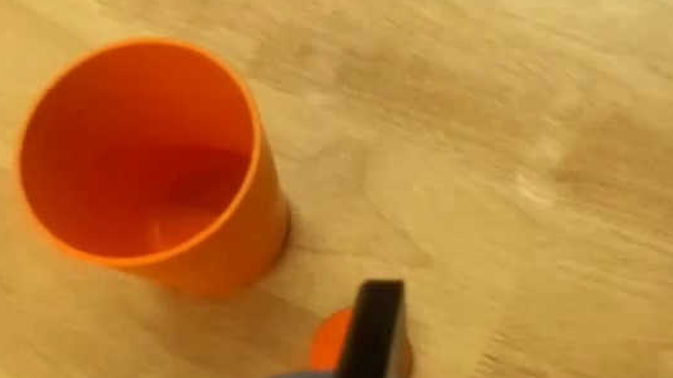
- point (433, 152) depth (from camera): 374 mm
- point (330, 83) observed depth: 393 mm
- point (330, 83) ↔ point (330, 217) distance: 58 mm
- depth to point (486, 60): 383 mm
- point (442, 248) depth: 360 mm
- point (405, 232) depth: 365 mm
- real distance point (442, 248) to point (486, 60): 83 mm
